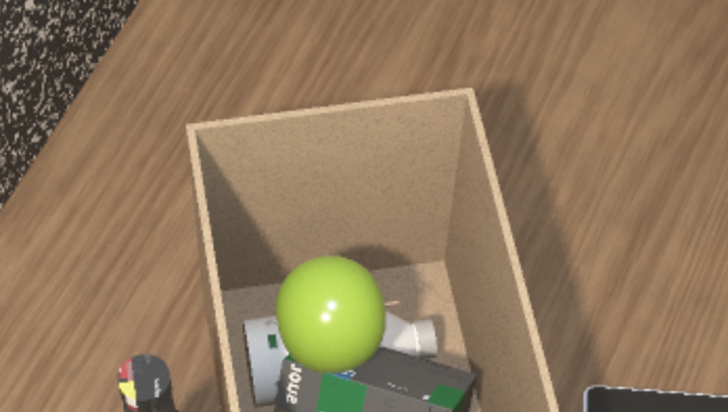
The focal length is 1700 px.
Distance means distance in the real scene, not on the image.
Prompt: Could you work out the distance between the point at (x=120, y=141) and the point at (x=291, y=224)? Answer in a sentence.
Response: My estimate is 0.22 meters.

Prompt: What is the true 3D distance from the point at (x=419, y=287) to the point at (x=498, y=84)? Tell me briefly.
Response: Best guess: 0.22 meters.

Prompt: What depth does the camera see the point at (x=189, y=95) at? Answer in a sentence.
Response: It's 1.45 meters away.

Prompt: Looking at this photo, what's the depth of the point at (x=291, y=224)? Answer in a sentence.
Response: The point at (x=291, y=224) sits about 1.28 meters away.

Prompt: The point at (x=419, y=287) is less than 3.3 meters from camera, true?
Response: yep

